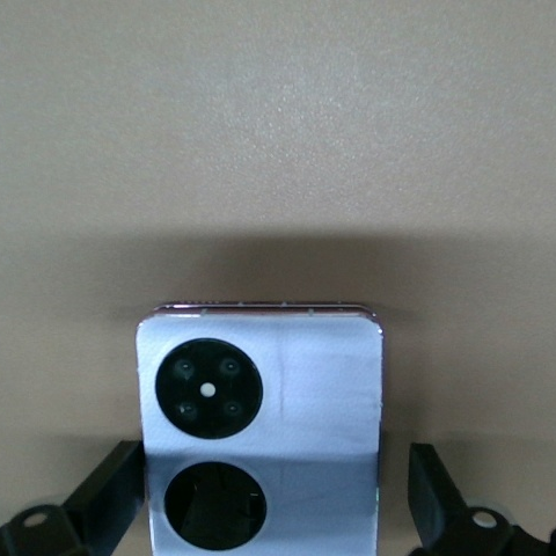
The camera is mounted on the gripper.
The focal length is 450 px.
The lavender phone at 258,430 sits 3 cm from the gripper's fingertips.
